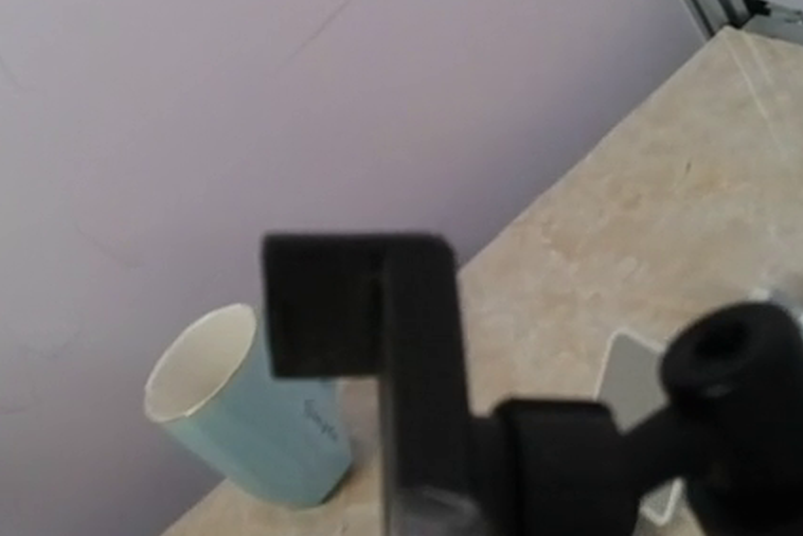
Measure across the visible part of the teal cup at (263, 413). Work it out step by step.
True size ≈ 12.9 cm
Edge pixels: (173, 341), (343, 477)
Size in the image = √((343 − 173)² + (477 − 341)²) = 218 px
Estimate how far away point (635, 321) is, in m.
0.511
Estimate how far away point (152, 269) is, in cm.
63.1
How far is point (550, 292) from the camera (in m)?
0.575
